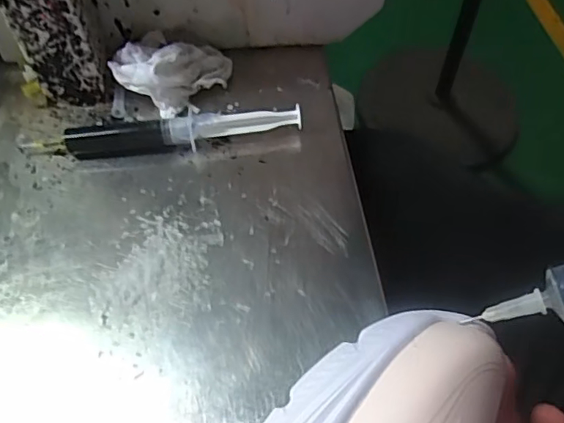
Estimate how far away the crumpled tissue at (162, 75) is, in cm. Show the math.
Endpoints: (116, 52), (190, 109)
Physical span: about 6.1 cm
Span in pixels = sqrt((190 - 116)^2 + (109 - 52)^2) = 93 px
Focal length: about 540 px
Depth = focal length * physical span / span in pixels = 540 * 6.1 / 93 = 35.4 cm
